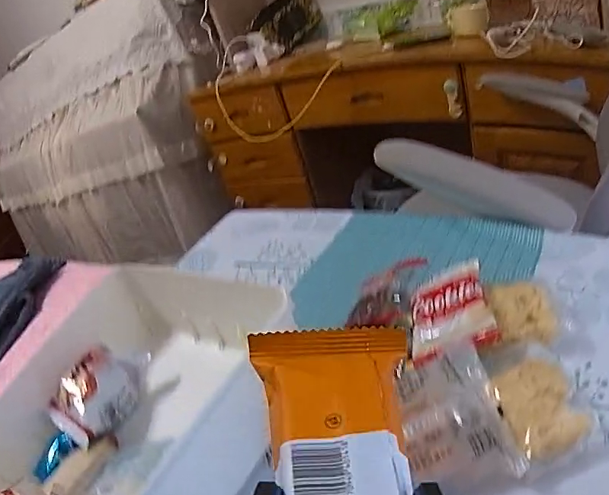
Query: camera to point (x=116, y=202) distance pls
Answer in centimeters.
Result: around 174.8 centimeters
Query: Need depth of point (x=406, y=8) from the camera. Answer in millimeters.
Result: around 1453 millimeters
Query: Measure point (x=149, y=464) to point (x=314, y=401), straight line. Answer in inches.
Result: around 9.7 inches
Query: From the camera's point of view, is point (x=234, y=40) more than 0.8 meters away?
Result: yes
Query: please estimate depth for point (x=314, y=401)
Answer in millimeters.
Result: around 132 millimeters
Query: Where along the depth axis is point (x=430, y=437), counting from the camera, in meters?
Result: around 0.253 meters
